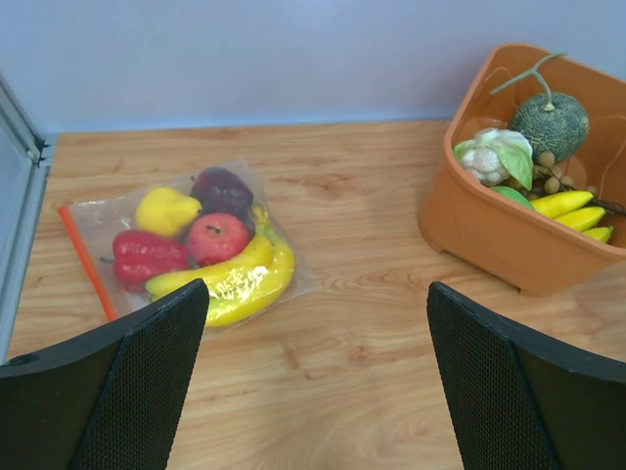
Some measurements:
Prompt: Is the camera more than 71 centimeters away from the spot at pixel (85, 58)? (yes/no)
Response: No.

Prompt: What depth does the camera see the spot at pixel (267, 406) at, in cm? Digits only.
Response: 43.6

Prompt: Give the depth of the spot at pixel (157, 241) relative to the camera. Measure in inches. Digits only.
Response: 18.4

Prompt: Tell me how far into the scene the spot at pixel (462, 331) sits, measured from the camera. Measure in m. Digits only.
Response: 0.113

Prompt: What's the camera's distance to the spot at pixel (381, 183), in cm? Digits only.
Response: 64.6

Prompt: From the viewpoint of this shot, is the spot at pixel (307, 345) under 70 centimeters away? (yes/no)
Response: Yes.

